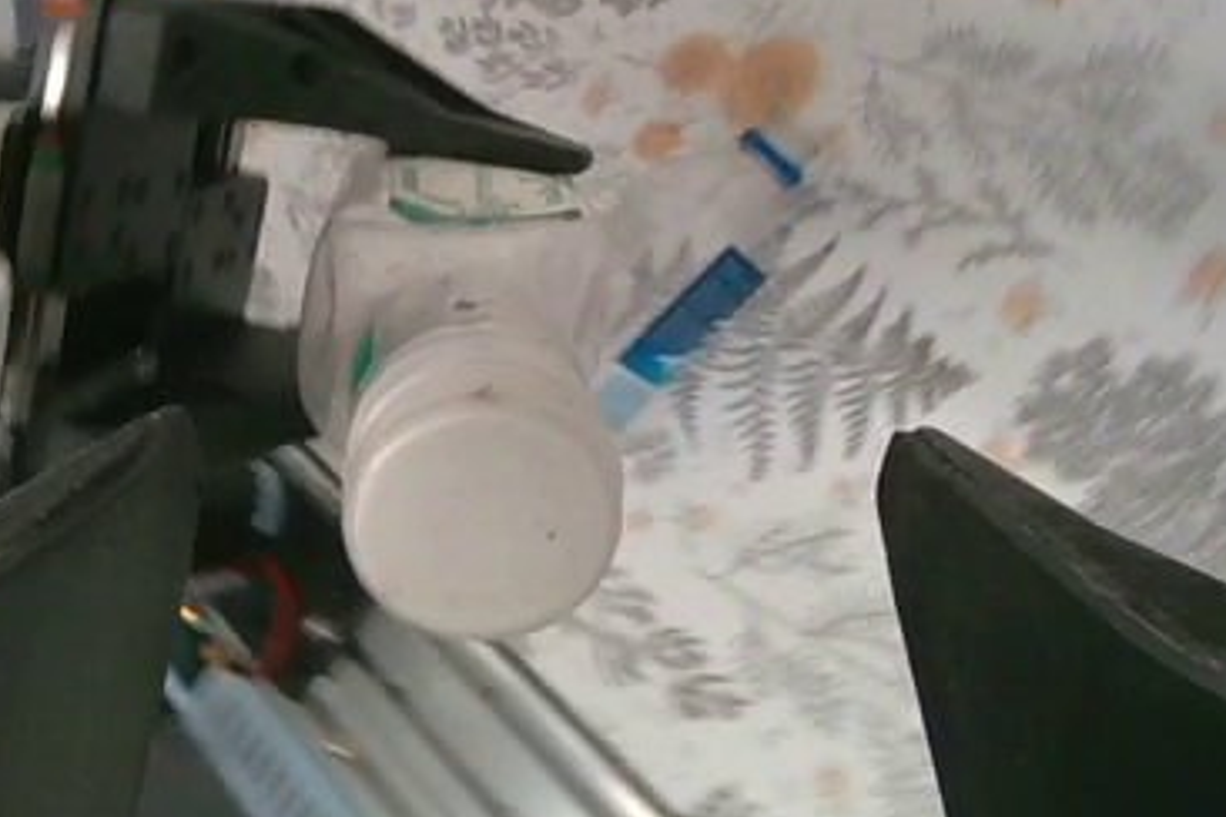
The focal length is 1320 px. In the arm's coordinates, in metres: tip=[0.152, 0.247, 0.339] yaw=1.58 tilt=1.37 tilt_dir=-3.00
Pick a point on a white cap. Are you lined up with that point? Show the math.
White cap: pixel (480, 503)
Going straight down, the gripper lands at: (1151, 752)
Error right in the image: about -0.027 m
Error up in the image: about 0.004 m
Image right, in the arm's axes = (cos(yaw), sin(yaw)) = (cos(1.58), sin(1.58)) = (-0.009, 1.000)
Image up, in the arm's axes = (-sin(yaw), cos(yaw)) = (-1.000, -0.009)
Move = error right * image right + error up * image up = -0.027 * (-0.009, 1.000) + 0.004 * (-1.000, -0.009) = (-0.004, -0.027) m
New position = tip + move = (0.152, 0.247) + (-0.004, -0.027) = (0.148, 0.220) m
Distance to move = sqrt((-0.004)^2 + (-0.027)^2) = 0.027 m
Lined up (within 0.02 m)? 0.027 >= 0.02, so no
